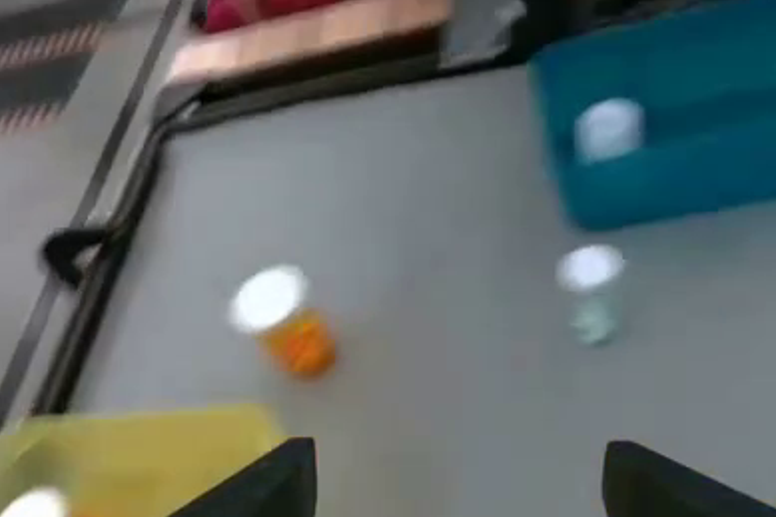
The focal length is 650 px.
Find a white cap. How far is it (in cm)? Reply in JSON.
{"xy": [268, 298], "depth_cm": 39.8}
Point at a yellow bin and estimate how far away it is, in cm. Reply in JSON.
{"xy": [130, 466], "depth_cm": 42.8}
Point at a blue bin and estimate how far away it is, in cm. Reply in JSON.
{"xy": [747, 70], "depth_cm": 46.0}
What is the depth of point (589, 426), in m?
0.369
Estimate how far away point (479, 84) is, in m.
0.555
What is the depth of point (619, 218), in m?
0.425
